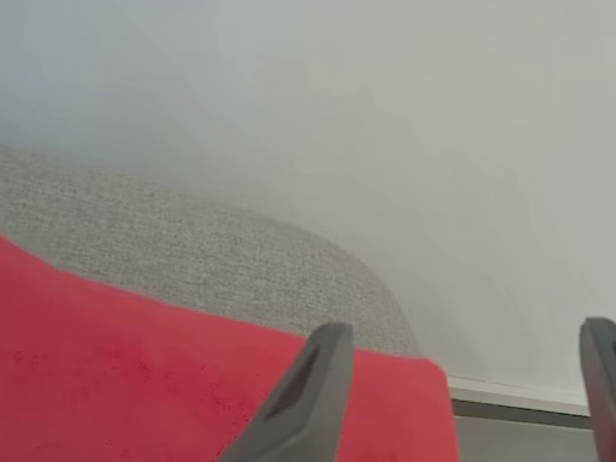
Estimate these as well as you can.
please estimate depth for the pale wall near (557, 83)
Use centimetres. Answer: 35.0cm
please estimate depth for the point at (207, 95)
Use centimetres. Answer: 37.1cm
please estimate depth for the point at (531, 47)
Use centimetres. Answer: 33.9cm
